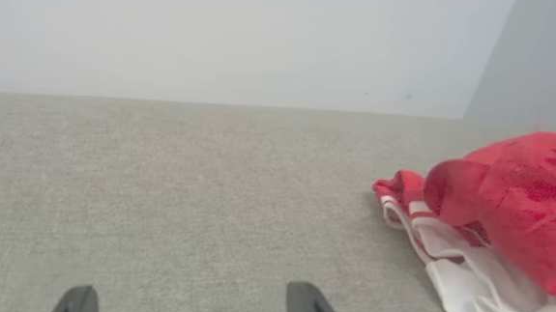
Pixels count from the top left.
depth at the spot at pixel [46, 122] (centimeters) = 35
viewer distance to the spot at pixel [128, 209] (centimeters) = 26
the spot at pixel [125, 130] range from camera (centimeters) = 34
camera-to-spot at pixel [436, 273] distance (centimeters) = 24
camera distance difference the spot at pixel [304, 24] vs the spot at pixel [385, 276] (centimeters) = 39
